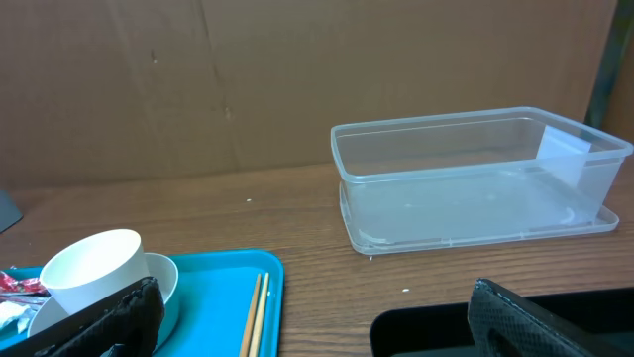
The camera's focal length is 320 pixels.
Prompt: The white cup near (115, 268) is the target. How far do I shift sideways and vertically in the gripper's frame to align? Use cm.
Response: 16.2 cm to the left and 10.3 cm down

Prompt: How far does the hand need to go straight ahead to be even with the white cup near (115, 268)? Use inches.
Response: 5.2 in

